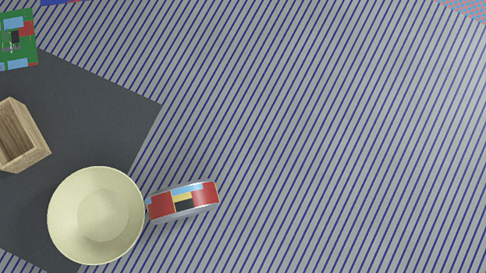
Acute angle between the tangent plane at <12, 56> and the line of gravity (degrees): 90
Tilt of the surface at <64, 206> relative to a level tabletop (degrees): 45
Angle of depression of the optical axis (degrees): 79
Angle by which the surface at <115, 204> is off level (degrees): 0
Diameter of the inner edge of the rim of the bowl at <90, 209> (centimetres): 11
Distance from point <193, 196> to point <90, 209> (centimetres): 16
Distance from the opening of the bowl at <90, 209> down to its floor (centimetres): 3
